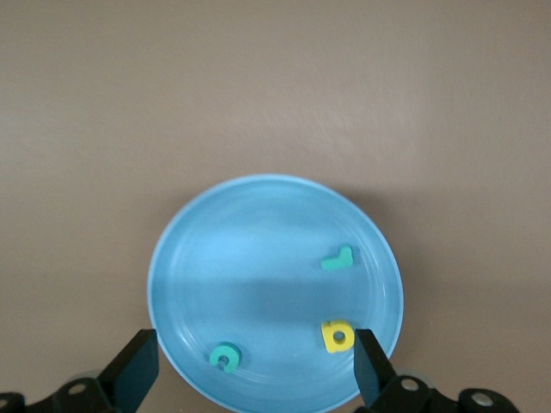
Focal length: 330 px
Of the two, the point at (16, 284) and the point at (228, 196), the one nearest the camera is the point at (228, 196).
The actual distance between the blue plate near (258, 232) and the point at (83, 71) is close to 19.2 centimeters.
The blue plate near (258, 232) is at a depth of 26.8 centimeters.
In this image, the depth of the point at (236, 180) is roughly 24.3 centimeters.
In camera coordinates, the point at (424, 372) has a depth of 27.4 centimeters.
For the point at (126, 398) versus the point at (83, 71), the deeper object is the point at (83, 71).
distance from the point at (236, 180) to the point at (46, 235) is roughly 18.5 centimeters
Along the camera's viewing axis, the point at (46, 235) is 29.1 centimeters out.
